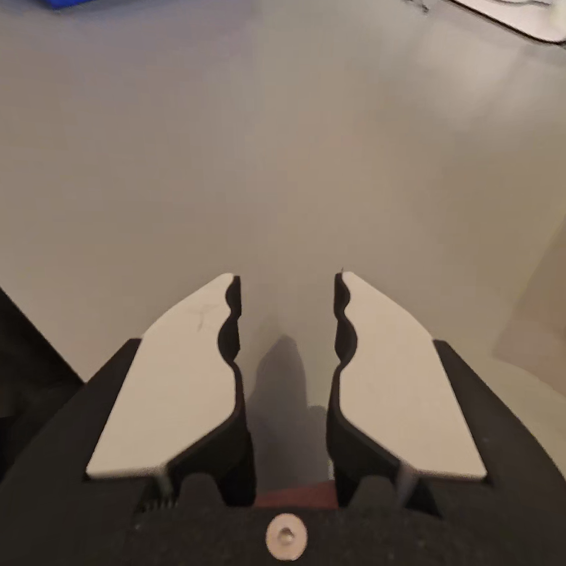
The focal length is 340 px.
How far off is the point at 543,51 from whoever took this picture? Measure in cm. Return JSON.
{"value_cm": 39.3}

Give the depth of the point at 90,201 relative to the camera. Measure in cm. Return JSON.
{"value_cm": 21.5}

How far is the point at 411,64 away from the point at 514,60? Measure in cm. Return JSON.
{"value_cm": 12.6}

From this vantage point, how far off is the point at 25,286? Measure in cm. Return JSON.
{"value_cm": 17.9}

